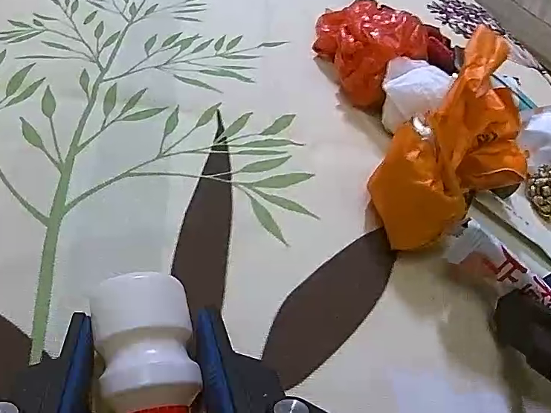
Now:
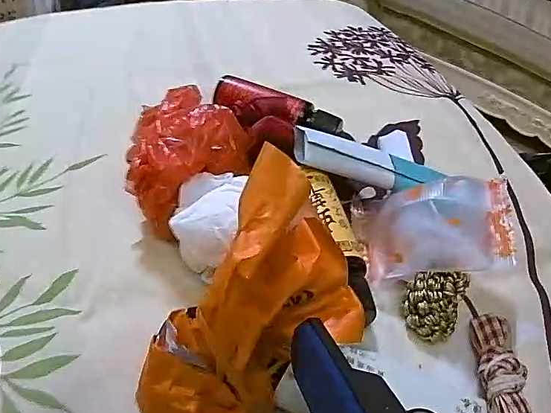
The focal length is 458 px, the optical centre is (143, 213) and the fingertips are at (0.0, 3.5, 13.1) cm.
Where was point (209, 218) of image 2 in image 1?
[418, 84]
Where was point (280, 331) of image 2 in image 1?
[475, 158]
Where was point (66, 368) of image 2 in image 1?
[304, 183]
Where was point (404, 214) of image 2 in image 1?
[533, 122]
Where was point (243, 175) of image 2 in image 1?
[431, 63]
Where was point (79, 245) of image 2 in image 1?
[290, 99]
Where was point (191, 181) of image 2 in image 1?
[395, 60]
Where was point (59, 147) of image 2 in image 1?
[245, 29]
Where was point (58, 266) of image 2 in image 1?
[276, 110]
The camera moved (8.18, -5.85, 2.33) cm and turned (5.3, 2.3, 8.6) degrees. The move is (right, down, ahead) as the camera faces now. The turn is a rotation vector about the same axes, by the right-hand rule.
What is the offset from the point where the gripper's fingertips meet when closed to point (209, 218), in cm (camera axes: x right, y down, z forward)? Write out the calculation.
Same point in image 1: (418, 84)
Lens distortion: too large to triangulate
Estimated depth: about 15.2 cm
Right of the camera = (x - centre x) * depth / focal length = (209 - 143) * 15.2 / 458 = 2.2 cm
Down from the camera = (y - centre y) * depth / focal length = (218 - 213) * 15.2 / 458 = 0.2 cm
Offset = (right, down, depth) - fingertips = (2.2, 0.2, 15.2) - (0.0, 3.5, 13.1) = (2.2, -3.3, 2.1) cm
Between the fingers? no
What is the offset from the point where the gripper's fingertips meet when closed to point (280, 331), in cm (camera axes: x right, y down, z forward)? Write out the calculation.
Same point in image 1: (475, 158)
Lens distortion: too large to triangulate
Estimated depth: about 11.9 cm
Right of the camera: about 3.8 cm
Down from the camera: about 3.2 cm
Offset = (right, down, depth) - fingertips = (3.8, 3.2, 11.9) - (0.0, 3.5, 13.1) = (3.8, -0.3, -1.2) cm
Between the fingers? maybe
